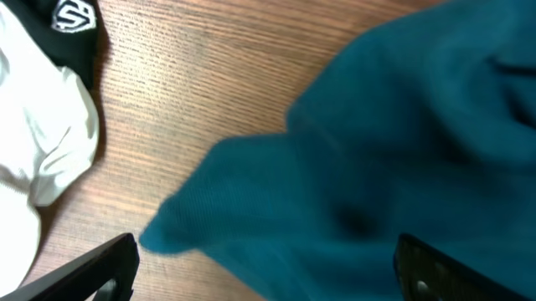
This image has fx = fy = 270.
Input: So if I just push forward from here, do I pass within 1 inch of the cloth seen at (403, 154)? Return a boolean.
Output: false
